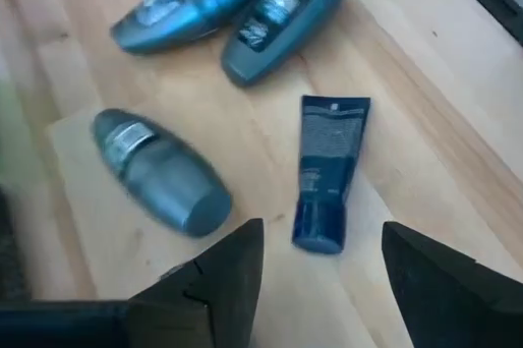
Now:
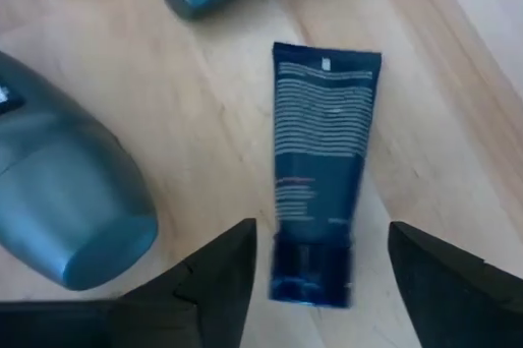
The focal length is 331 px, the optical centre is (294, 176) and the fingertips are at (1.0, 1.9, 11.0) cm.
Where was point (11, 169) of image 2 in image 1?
[153, 172]
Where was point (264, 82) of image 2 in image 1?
[292, 121]
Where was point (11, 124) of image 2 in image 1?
[151, 149]
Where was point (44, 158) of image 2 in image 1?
[170, 165]
